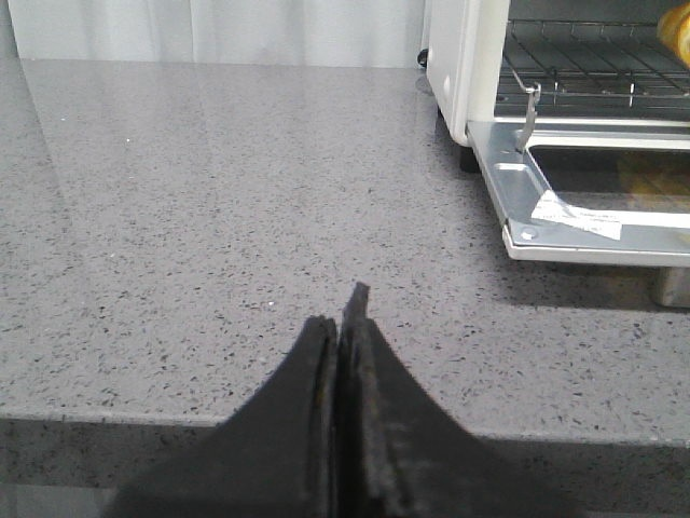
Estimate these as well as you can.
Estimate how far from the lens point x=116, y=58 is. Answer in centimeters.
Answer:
Point x=116, y=58 sits about 75 centimeters away.
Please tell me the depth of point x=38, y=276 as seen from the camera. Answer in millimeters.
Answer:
Estimated at 267 millimeters.
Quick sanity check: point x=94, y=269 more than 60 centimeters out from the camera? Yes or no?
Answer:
No.
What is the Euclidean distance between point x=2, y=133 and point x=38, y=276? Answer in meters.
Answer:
Straight line: 0.27 meters.
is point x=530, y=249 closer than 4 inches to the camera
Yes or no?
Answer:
No.
